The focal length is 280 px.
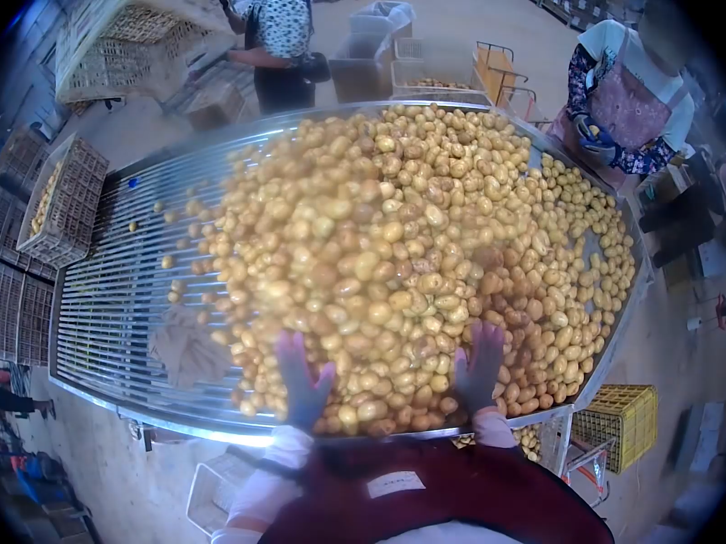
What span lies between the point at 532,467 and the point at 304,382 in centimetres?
38.0

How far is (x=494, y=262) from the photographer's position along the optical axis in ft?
1.800

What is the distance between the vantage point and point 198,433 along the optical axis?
0.501m

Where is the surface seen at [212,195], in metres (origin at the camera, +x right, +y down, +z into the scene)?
(-0.447, -0.231, 0.722)

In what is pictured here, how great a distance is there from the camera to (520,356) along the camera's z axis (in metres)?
0.522

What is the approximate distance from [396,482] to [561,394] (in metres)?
0.493

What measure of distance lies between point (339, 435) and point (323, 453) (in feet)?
0.239

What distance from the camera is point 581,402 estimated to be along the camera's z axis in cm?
45.7

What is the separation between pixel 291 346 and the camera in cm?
46.8

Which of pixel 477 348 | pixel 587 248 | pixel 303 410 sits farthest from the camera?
pixel 587 248

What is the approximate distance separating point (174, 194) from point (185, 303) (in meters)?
0.398

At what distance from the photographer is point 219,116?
1.474m

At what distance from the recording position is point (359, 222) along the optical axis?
1.686 feet

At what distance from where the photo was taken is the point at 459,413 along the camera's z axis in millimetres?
511

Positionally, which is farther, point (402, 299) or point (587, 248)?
point (587, 248)

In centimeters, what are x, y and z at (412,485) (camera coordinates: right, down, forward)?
(5.8, 24.0, 24.3)

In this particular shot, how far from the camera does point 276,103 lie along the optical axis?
101.0 centimetres

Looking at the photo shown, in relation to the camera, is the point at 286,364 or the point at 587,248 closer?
the point at 286,364

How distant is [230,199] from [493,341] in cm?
76.7

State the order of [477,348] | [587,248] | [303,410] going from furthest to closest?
[587,248]
[477,348]
[303,410]

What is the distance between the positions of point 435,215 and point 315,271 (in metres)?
0.255

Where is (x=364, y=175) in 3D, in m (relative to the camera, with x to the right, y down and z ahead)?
(0.004, -0.188, 0.519)
